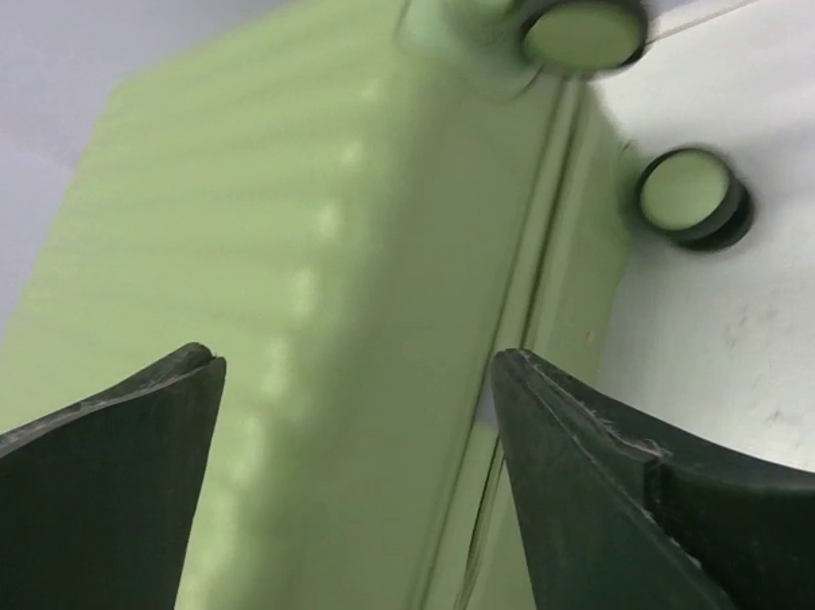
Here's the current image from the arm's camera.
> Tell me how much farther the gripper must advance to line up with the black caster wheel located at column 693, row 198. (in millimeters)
169
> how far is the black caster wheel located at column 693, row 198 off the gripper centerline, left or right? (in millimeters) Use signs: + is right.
190
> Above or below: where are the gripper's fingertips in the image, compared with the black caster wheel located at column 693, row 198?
below
